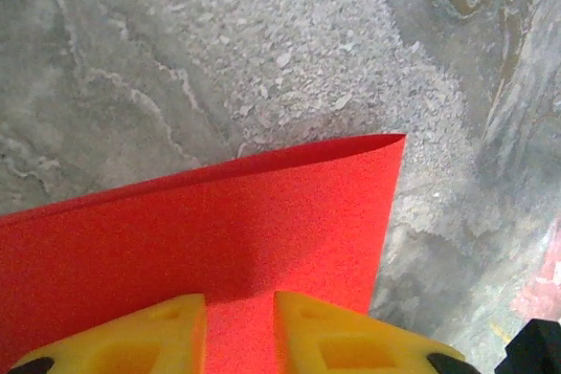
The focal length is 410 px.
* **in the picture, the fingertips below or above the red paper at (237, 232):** below
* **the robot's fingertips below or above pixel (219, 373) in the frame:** above
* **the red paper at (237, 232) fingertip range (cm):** 2
